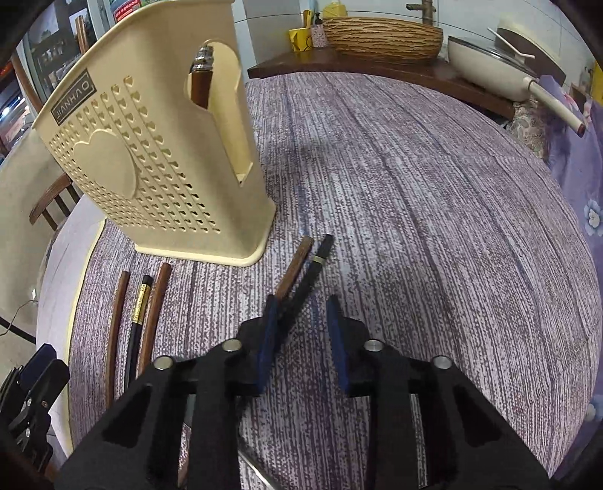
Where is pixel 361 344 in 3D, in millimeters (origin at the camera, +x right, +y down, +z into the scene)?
(22, 37, 77)

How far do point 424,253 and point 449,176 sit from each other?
99 millimetres

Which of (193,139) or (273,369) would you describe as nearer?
(193,139)

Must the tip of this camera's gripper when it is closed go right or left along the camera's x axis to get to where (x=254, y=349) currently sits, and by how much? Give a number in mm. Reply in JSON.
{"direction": "left", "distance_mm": 18}

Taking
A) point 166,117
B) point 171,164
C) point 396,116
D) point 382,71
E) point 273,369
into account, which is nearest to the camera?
point 166,117

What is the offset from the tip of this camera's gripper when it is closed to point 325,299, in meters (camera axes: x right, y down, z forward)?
(0.013, -0.003, 0.006)

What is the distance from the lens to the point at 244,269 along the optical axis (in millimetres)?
153

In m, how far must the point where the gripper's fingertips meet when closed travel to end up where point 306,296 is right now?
0.009

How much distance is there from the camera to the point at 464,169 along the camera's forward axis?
0.19 metres

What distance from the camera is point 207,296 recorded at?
0.474 feet

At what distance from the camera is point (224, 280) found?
0.15 metres

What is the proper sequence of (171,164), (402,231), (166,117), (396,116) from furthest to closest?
(396,116) > (402,231) > (171,164) > (166,117)

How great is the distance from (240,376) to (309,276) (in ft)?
0.27

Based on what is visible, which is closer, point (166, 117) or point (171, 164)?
point (166, 117)

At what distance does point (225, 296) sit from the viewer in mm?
144

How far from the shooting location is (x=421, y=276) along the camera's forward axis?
0.13m

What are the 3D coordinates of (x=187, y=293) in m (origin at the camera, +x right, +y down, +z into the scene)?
(-0.082, 0.035, 0.147)

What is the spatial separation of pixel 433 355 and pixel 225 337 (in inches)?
4.87

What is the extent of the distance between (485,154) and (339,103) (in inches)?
8.47

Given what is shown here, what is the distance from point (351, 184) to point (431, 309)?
117mm

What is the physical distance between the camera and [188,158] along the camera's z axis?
0.266 ft

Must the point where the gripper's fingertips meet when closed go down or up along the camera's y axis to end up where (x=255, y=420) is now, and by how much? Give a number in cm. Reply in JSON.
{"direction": "down", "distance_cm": 6.0}

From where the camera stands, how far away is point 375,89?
1.063ft

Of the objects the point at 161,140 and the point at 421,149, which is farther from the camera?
the point at 421,149

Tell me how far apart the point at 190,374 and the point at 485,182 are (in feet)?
0.89

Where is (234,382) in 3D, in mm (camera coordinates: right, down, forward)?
(-22, 45, 62)

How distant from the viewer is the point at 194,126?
74 mm
